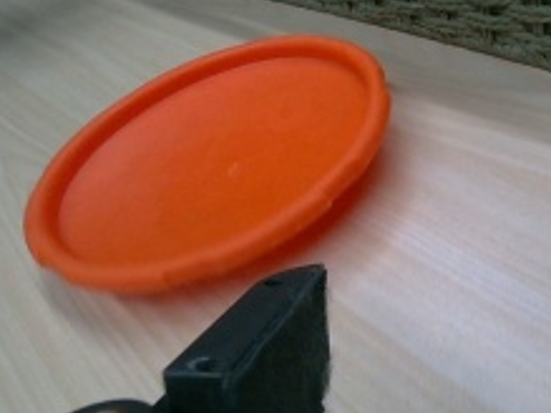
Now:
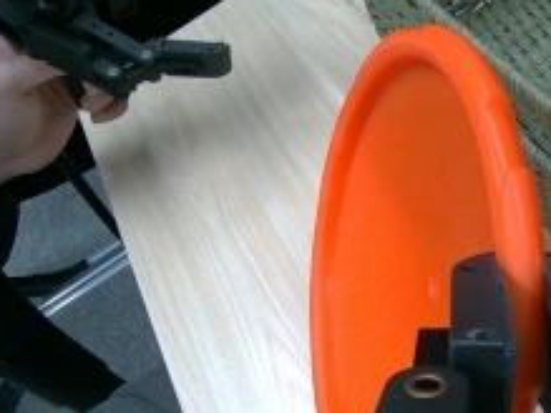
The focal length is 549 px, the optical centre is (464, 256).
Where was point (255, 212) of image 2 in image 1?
[5, 85]
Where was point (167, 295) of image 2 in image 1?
out of view
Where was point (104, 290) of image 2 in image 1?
out of view
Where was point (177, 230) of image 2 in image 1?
out of view
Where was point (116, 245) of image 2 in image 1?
out of view
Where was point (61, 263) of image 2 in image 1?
out of view
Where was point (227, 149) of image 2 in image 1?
out of view
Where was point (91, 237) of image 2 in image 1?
out of view
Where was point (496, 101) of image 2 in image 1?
out of view
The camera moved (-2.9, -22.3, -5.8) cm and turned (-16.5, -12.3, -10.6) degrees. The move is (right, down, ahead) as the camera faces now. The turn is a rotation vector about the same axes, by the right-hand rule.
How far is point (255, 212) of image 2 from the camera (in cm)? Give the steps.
In image 1: (5, 85)
Lens distortion: small
Corrected for the turn = (5, 85) rotated by (16.5, 12.3, 10.6) degrees = (177, -147)
Shift in y = -147 - 212 = -359 px
Pixels from centre = -147 - 256 = -403 px
Depth = (focal length * move down - pixels from centre * move ahead) / shift = (549 * (-22.3) - (-403) * (-5.8)) / (-359) = (-12242.7 - 2337.4) / (-359) = -14580.1 / (-359) = 40.6 cm
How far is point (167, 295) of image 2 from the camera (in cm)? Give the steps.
In image 1: out of view, so can't triangulate
Depth ~ 38.8 cm
